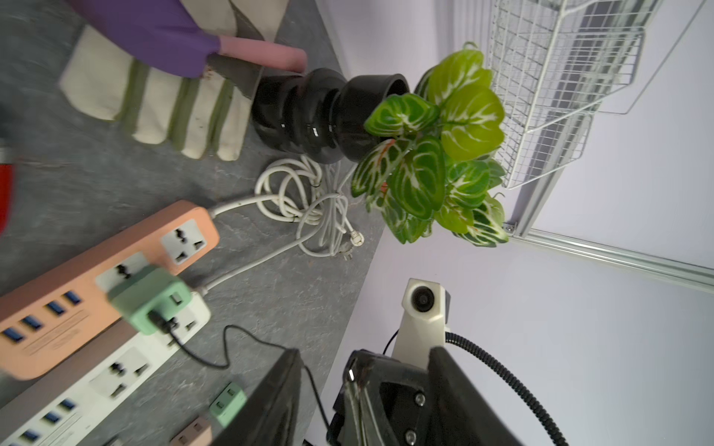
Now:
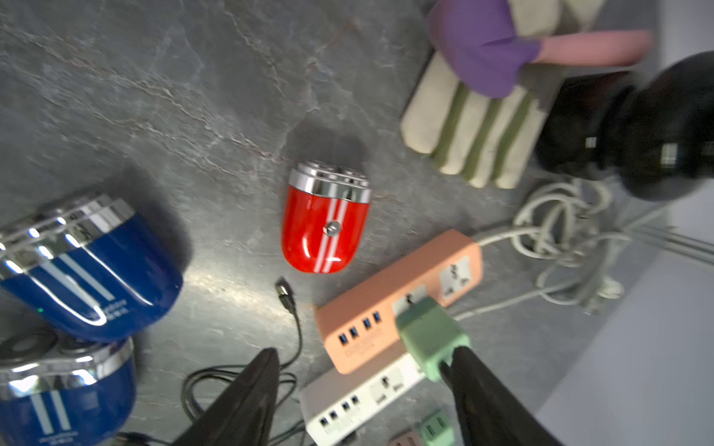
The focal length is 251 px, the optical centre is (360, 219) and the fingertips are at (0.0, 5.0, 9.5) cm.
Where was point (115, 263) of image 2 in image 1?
out of view
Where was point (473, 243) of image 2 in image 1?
[200, 208]
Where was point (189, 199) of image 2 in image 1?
out of view
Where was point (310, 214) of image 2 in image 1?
out of view
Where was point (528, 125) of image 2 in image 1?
[235, 107]
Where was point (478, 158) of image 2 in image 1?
[186, 131]
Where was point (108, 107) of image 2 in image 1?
out of view
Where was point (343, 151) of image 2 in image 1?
out of view
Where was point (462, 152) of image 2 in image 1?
[162, 124]
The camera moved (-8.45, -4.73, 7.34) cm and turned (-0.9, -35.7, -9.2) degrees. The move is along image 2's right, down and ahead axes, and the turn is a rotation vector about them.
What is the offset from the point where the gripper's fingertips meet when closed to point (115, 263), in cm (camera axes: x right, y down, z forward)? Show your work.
In image 1: out of view, so can't triangulate
Estimated depth ~ 12.1 cm
Right of the camera = (x - centre x) * depth / focal length = (115 - 360) * 12.1 / 251 = -11.8 cm
Down from the camera = (y - centre y) * depth / focal length = (263 - 219) * 12.1 / 251 = 2.1 cm
From the fingertips = (right, down, depth) - fingertips = (-11.8, 2.1, 12.1) - (0.0, 5.0, 9.5) = (-11.8, -2.9, 2.6) cm
Would the fingertips close on that exact spot? no
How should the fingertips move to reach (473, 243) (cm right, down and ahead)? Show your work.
In image 1: (200, 208)
Lens distortion: small
Corrected for the turn = (200, 208) rotated by (0.9, 35.7, 9.2) degrees = (377, 196)
Parallax in x = 377 - 473 = -96 px
Pixels from centre = 377 - 360 = 17 px
Depth = (focal length * move right - pixels from centre * move ahead) / parallax = (251 * (-8.45) - 17 * 7.34) / (-96) = (-2120.95 - 124.78) / (-96) = -2245.73 / (-96) = 23.4 cm
Right of the camera ~ 10.6 cm
Down from the camera ~ 2.1 cm
From the fingertips = (right, down, depth) - fingertips = (10.6, 2.1, 23.4) - (0.0, 5.0, 9.5) = (10.6, -2.9, 13.9) cm
Would the fingertips close on that exact spot? no
